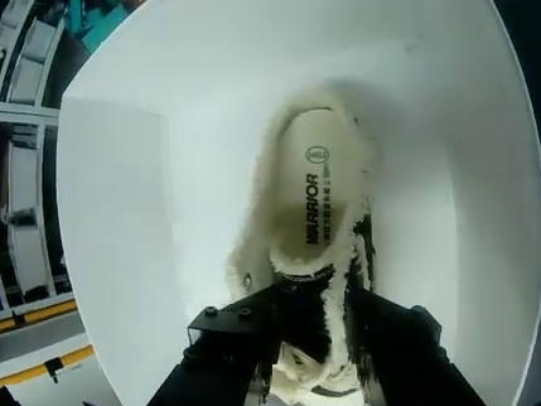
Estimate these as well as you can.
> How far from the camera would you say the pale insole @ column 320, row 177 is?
17.8 centimeters or so.
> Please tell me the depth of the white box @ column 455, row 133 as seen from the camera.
Depth: 15.7 centimeters.
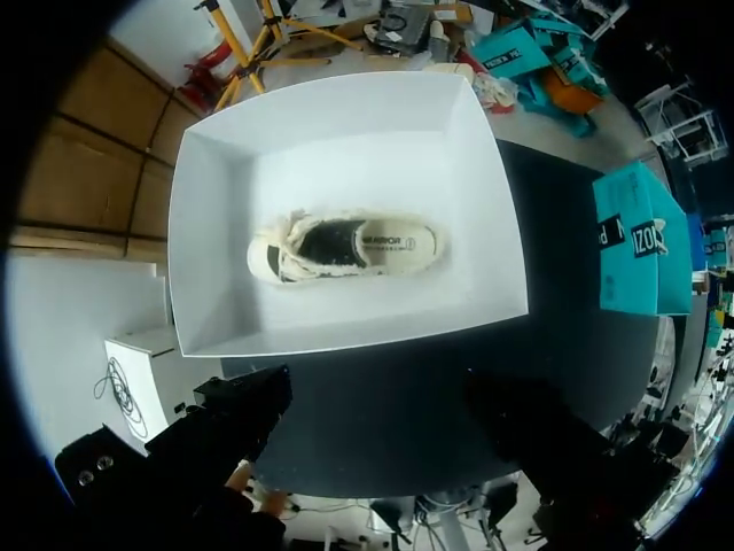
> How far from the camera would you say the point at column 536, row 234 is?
34.8 centimeters or so.
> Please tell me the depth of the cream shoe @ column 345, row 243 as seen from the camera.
Depth: 26.3 centimeters.
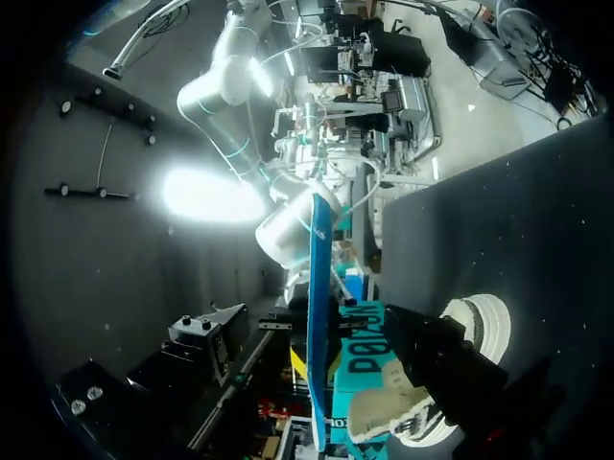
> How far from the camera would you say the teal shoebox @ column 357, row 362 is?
36.5 centimeters or so.
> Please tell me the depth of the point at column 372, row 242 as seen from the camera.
Depth: 130.0 centimeters.
